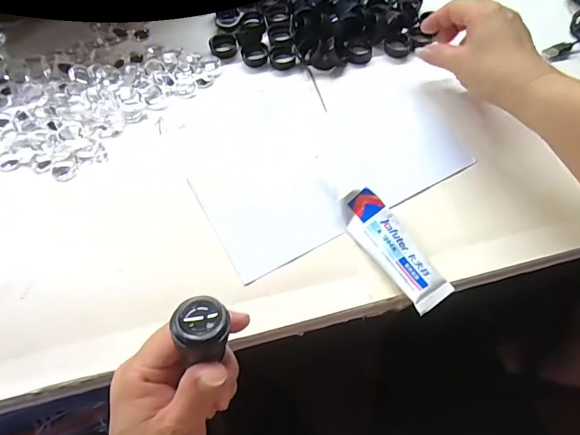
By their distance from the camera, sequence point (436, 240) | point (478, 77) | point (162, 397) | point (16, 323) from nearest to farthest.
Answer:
point (162, 397) < point (16, 323) < point (478, 77) < point (436, 240)

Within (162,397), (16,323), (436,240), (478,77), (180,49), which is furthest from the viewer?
(180,49)

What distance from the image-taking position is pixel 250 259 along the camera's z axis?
0.32 metres

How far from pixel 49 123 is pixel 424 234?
0.36 m

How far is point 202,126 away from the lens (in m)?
0.39

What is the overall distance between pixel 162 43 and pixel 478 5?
1.021 feet

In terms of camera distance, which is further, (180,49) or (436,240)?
(180,49)

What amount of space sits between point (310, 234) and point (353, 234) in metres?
0.04

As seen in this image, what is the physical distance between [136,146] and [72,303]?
0.15 m

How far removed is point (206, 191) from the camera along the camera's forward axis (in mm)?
348

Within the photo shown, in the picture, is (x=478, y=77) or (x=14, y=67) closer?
(x=478, y=77)

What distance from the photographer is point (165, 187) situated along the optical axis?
35.2 cm

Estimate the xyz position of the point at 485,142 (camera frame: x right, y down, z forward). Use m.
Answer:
(0.179, -0.068, 0.369)

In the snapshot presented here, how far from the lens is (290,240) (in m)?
0.33

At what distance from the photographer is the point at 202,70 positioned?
41.6 centimetres

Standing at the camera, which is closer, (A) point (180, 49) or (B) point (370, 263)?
(B) point (370, 263)

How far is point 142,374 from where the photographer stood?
21.2cm

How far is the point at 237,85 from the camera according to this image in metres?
0.41

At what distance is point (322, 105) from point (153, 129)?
165mm

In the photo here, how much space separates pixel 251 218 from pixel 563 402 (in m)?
0.86

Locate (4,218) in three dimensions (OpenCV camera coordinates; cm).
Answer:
(-24.0, 0.1, 33.8)

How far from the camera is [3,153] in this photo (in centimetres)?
36.4

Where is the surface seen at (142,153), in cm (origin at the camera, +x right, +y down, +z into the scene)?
(-13.6, -5.9, 37.1)
